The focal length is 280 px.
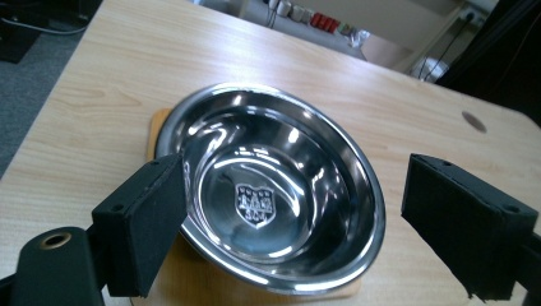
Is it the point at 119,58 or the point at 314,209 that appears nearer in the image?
the point at 314,209

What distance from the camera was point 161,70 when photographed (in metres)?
0.244

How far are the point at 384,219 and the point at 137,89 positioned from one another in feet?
0.661

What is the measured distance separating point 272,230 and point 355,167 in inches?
2.68

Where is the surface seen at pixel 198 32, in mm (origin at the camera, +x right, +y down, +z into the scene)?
(-80, -135, 307)

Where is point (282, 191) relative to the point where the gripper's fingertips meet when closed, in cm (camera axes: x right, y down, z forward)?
(-0.1, 2.1, 8.8)

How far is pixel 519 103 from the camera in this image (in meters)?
1.233

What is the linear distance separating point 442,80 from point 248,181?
161.0cm

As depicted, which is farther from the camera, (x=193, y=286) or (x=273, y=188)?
(x=273, y=188)

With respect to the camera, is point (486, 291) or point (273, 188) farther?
point (273, 188)

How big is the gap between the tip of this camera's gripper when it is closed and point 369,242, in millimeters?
64

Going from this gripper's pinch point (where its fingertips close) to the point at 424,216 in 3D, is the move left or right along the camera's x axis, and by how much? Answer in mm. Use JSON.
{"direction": "right", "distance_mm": 39}

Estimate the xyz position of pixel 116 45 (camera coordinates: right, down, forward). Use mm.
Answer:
(-136, -96, 243)

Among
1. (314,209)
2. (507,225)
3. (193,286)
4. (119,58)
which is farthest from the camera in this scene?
(119,58)

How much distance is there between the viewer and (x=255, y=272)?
114mm

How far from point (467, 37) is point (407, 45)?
0.335 m

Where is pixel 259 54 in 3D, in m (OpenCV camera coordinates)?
(-0.013, -0.117, 0.327)

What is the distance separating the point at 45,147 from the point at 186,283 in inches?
4.60

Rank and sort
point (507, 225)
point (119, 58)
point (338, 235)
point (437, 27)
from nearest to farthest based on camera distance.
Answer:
point (507, 225)
point (338, 235)
point (119, 58)
point (437, 27)

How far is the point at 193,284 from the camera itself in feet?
0.472

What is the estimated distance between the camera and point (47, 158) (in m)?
0.159

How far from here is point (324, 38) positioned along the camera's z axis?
7.018 ft

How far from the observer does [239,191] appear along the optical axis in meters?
0.189

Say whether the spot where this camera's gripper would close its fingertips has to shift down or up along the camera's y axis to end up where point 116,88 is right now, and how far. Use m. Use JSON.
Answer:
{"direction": "up", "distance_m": 0.057}

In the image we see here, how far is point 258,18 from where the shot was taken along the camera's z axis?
68.75 inches

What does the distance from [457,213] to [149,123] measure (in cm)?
19.4

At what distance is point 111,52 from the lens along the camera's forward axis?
23.4 cm
